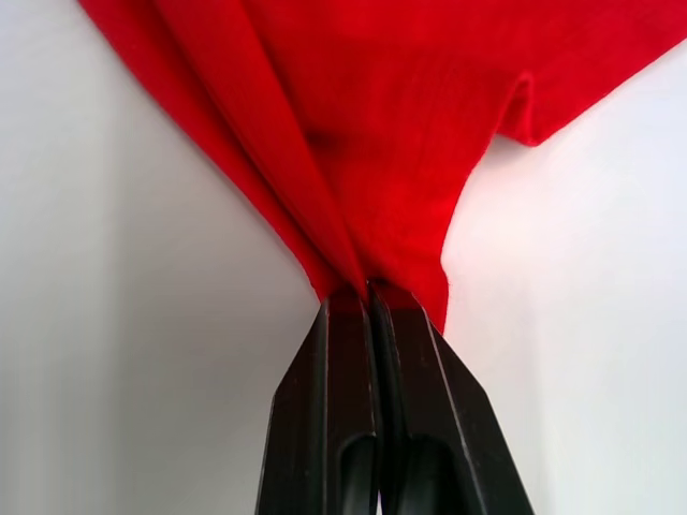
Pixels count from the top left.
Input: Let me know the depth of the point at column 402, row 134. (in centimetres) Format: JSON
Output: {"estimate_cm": 9.1}
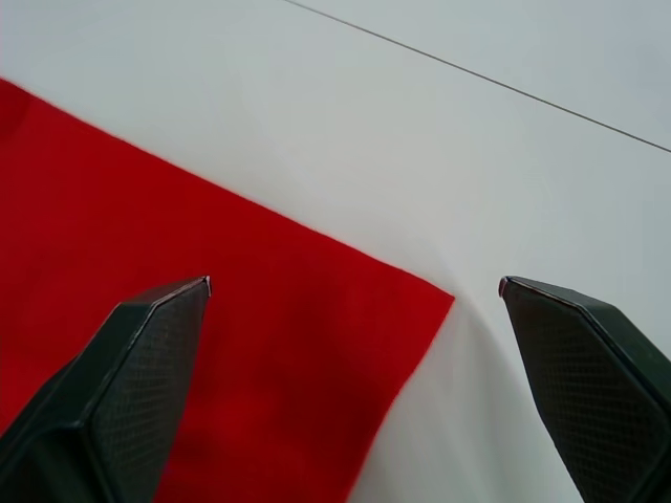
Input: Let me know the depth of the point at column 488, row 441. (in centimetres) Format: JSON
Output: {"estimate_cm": 10.3}
